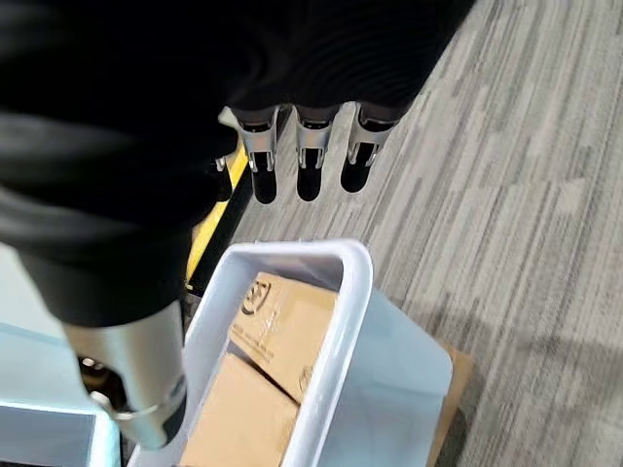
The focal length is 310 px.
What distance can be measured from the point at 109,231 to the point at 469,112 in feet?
2.801

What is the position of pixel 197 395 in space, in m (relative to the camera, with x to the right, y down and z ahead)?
(-0.159, 0.235, 0.493)

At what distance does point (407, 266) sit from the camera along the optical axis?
674mm

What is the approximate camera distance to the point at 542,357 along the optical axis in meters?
0.433

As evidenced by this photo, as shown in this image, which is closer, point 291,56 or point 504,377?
point 291,56

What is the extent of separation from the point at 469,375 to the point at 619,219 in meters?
0.311

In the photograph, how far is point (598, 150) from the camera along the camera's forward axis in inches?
19.29

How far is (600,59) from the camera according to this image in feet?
1.769

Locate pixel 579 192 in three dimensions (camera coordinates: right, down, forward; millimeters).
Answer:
(449, -89, 486)

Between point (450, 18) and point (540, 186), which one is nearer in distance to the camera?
point (450, 18)

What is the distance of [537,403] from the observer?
16.31 inches

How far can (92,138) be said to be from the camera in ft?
0.151

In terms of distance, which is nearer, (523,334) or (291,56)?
(291,56)

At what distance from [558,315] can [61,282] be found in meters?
0.576

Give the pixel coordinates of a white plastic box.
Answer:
(341, 331)

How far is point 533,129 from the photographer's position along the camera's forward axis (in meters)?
0.582

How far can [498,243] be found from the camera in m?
0.543

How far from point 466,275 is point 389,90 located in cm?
57.1
